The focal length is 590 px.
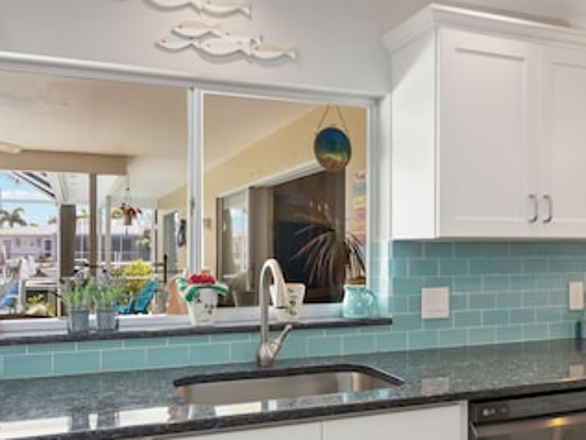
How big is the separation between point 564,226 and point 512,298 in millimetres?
440

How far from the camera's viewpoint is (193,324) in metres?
2.15

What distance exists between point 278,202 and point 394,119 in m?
0.58

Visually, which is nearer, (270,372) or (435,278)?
(270,372)

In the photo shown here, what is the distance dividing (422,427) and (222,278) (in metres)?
1.01

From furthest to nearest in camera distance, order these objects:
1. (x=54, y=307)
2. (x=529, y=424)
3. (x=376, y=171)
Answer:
(x=376, y=171)
(x=54, y=307)
(x=529, y=424)

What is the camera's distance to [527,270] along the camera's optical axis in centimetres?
265

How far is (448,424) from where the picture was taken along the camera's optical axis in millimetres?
1694

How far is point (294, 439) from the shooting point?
5.01 ft

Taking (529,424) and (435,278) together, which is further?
(435,278)

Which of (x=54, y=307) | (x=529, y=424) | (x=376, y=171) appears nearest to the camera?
(x=529, y=424)

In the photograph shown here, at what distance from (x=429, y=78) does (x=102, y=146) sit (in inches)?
48.3

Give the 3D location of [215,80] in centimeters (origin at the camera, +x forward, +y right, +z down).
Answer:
(223, -29, -51)

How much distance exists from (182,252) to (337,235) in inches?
27.0

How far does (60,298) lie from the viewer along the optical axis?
2119 mm

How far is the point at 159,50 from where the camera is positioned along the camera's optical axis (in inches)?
84.7

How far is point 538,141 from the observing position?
7.52 feet

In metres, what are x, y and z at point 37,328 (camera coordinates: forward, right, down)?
(2.04, -0.89, 0.38)

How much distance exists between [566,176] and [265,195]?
1202mm

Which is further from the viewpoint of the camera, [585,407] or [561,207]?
[561,207]

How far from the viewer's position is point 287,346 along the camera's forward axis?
2227 mm

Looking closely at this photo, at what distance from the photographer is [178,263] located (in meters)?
2.26

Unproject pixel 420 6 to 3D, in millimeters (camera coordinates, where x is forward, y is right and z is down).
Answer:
(2552, 535, -887)
